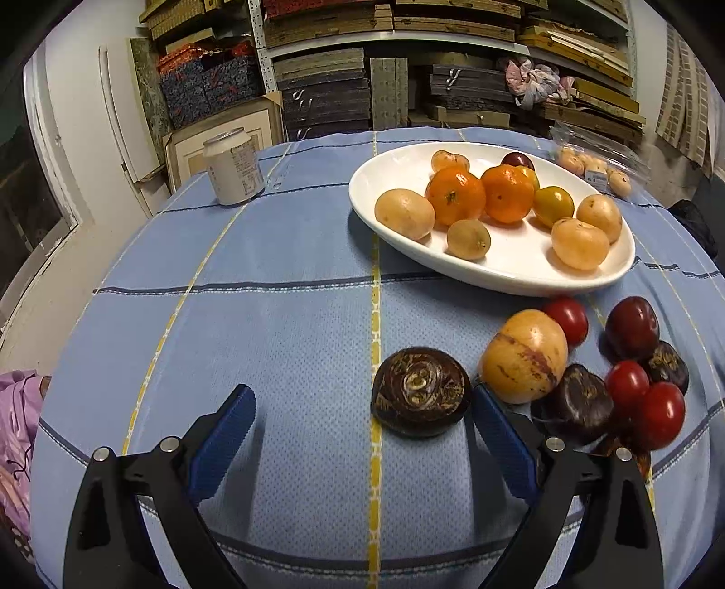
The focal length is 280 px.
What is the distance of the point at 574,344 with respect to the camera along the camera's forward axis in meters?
0.118

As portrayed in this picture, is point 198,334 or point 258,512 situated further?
point 198,334

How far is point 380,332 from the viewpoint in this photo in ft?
0.516

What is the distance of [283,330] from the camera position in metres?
0.166

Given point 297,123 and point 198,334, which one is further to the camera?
point 297,123

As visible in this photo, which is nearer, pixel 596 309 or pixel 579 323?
pixel 579 323

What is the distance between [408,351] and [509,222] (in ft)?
0.498

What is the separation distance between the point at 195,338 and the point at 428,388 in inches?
6.14

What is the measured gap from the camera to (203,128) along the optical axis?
939 mm

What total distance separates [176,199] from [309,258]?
0.328 metres

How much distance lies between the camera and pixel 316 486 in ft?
0.344

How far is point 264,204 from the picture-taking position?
29.1 centimetres

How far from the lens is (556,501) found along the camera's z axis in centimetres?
4.2

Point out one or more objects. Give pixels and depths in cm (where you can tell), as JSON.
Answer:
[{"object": "yellow-orange fruit", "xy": [524, 357], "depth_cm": 9.3}, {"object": "dark brown round fruit", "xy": [420, 392], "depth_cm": 10.8}, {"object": "white can", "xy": [234, 166], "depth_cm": 26.6}, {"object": "dark plum", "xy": [632, 327]}, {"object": "white oval plate", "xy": [385, 179], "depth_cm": 24.9}]

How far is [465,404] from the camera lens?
4.12 inches

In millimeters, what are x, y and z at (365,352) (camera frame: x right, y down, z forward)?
(1, 24, 150)

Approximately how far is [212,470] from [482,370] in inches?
4.38

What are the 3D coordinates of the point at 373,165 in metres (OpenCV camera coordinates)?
(0.009, -0.139, 0.246)
